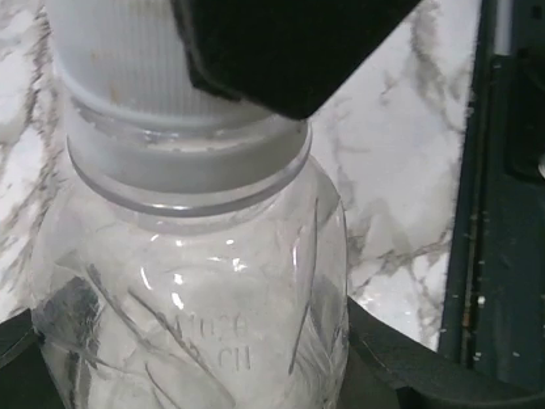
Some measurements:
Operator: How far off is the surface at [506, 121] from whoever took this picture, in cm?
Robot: About 39.8 cm.
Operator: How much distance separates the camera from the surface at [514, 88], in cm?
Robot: It's about 41.0 cm away.
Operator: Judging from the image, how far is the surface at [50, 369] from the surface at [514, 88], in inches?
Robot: Roughly 15.9 in in a straight line.
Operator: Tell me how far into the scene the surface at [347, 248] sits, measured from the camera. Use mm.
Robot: About 340 mm.
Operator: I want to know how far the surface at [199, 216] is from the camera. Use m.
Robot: It's roughly 0.071 m from the lens.
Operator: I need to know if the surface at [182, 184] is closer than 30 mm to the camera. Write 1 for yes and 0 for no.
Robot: 0
